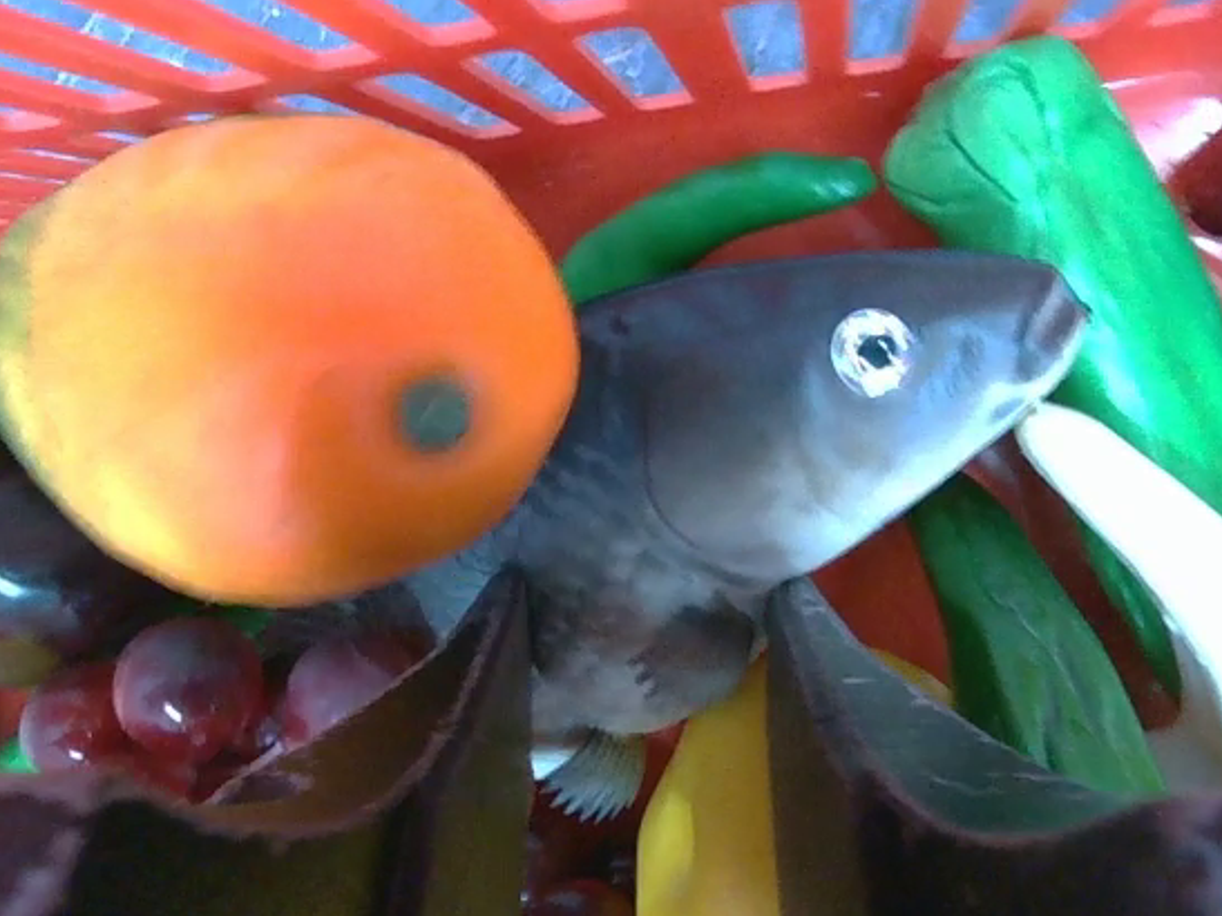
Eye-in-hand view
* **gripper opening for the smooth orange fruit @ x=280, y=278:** 6.2 centimeters
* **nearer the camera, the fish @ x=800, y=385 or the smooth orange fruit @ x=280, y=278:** The smooth orange fruit
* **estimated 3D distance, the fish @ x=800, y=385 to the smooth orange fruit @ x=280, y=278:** 6.4 centimeters
